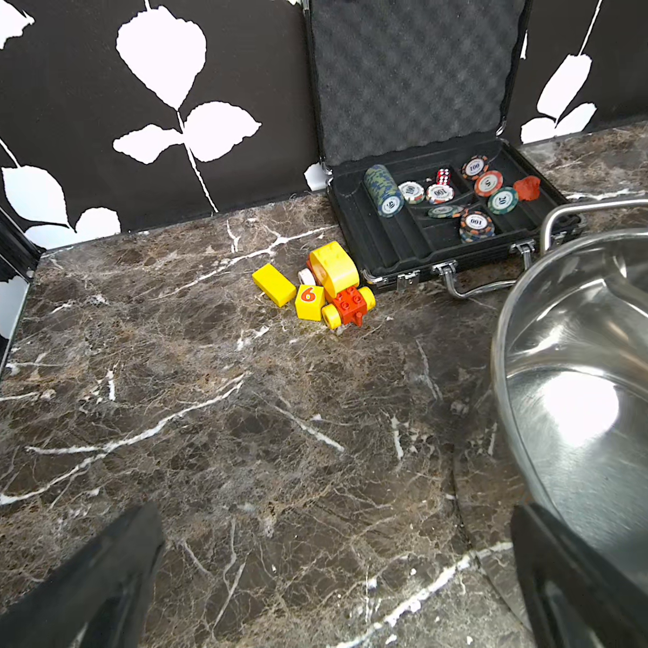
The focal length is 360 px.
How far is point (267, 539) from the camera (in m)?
0.315
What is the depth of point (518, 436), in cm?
18.3
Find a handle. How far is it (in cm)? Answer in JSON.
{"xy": [593, 206], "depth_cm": 27.4}
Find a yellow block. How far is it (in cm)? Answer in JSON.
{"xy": [272, 282], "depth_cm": 46.5}
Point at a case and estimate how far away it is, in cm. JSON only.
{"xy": [413, 63], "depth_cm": 48.5}
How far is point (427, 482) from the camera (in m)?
0.333
